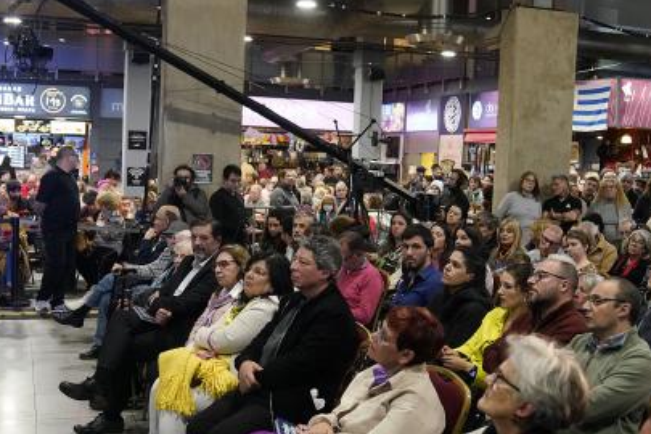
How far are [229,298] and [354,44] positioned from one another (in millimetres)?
10121

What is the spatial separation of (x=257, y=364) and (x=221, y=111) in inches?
241

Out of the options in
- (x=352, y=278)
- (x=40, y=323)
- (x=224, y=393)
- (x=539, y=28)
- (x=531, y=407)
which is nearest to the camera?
(x=531, y=407)

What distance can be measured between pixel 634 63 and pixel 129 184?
7984 millimetres

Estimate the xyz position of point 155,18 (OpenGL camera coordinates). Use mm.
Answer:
(-2151, 2501, -11769)

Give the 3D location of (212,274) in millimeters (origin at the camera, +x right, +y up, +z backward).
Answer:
(-619, -316, -5062)

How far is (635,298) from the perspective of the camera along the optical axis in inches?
136

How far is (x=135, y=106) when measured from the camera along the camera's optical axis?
1527 centimetres

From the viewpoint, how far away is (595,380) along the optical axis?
10.7 ft

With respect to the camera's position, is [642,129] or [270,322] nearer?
[270,322]

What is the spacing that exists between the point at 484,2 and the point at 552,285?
1368 cm

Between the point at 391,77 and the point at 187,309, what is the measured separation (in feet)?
61.5

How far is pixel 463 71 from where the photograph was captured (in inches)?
742

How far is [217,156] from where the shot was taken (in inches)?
386

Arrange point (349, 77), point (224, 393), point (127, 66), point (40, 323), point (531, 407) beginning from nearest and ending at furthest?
1. point (531, 407)
2. point (224, 393)
3. point (40, 323)
4. point (127, 66)
5. point (349, 77)

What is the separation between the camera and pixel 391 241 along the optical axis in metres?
7.73

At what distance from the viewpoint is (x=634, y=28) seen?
49.8 feet

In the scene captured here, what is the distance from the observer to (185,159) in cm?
970

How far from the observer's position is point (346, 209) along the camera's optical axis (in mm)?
10130

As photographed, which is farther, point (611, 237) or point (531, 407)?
point (611, 237)

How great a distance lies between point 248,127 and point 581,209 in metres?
10.6

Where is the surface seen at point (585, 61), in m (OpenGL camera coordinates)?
(4.32, 2.56, -15.35)

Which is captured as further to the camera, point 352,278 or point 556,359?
point 352,278
